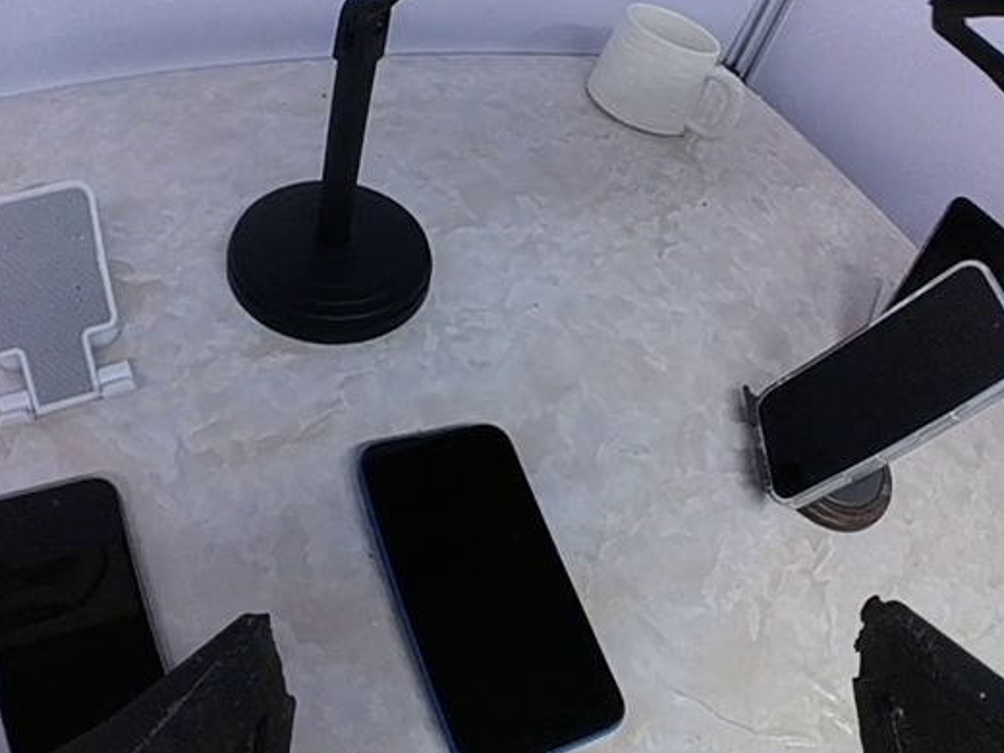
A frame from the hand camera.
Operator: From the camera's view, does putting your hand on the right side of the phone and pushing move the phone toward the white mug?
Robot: yes
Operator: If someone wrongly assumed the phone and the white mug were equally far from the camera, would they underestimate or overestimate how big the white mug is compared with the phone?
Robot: underestimate
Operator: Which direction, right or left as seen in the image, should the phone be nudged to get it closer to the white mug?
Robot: left
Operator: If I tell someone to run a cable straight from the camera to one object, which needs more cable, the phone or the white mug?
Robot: the white mug
